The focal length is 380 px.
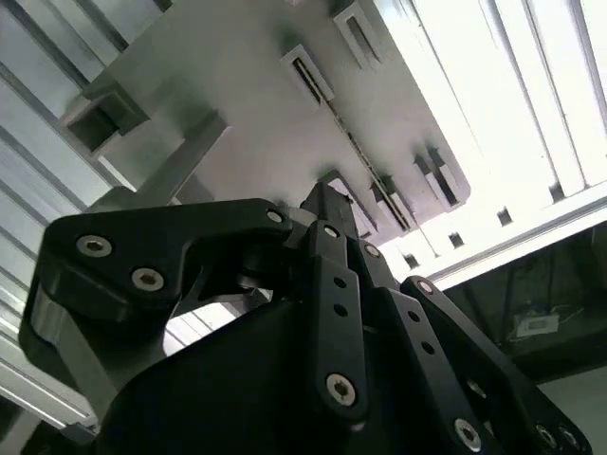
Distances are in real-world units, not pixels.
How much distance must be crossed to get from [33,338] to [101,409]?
2.7cm

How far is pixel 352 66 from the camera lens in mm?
233

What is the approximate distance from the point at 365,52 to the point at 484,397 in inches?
7.21

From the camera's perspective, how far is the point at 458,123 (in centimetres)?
25.6

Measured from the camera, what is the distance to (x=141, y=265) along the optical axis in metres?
0.075

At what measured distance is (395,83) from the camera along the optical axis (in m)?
0.237

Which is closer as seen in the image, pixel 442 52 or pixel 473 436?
pixel 473 436

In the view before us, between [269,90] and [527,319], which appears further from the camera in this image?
[527,319]

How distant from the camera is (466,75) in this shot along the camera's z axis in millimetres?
240

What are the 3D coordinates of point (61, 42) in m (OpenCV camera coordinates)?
(-0.154, -0.117, 0.238)

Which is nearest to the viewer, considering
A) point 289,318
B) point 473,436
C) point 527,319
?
point 473,436

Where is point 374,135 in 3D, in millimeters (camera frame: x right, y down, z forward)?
(49, -61, 255)

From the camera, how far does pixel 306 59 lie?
0.691ft

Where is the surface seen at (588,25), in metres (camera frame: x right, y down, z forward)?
(0.170, -0.119, 0.221)

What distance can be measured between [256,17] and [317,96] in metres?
0.059

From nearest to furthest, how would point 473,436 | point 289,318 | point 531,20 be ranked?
point 473,436, point 289,318, point 531,20

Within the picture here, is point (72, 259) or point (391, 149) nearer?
point (72, 259)

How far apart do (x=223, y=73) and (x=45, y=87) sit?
0.411ft

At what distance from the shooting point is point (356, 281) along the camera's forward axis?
0.099 m

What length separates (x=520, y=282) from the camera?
1299mm

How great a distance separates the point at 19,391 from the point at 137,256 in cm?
49.3

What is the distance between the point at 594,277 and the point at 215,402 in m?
1.599

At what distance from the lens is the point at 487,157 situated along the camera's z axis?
0.268 m
